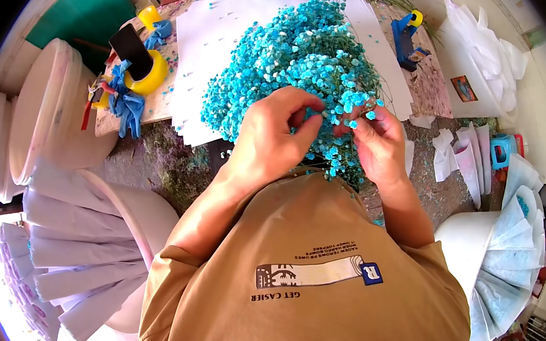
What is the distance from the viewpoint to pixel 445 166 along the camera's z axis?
1102 millimetres

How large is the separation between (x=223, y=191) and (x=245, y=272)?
0.314 ft

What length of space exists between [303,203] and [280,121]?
153 millimetres

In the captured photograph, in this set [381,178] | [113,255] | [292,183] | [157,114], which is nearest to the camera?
[381,178]

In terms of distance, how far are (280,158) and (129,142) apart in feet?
4.35

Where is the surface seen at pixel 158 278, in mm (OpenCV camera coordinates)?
(-171, 155, 232)

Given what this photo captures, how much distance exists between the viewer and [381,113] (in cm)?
22.9

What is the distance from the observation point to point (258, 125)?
199 millimetres

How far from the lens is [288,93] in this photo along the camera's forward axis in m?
0.20

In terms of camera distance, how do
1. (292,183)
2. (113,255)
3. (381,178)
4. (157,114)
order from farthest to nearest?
1. (113,255)
2. (157,114)
3. (292,183)
4. (381,178)

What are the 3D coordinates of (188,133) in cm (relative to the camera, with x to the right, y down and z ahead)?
(-19.7, -9.0, 44.3)

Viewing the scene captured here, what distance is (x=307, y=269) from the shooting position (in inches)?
7.81

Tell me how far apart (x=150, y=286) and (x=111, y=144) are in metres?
1.28

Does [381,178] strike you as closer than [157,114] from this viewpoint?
Yes

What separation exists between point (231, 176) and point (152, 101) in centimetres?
42.6

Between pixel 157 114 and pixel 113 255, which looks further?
pixel 113 255

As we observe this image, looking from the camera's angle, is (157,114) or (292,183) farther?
(157,114)

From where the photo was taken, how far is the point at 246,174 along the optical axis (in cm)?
21.1

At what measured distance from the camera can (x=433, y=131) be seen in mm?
1177

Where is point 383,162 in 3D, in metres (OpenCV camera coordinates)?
(0.137, -0.012, 0.227)

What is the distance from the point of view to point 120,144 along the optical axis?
107.6cm

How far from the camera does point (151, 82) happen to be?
0.43 metres

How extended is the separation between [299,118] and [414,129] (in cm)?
136.1
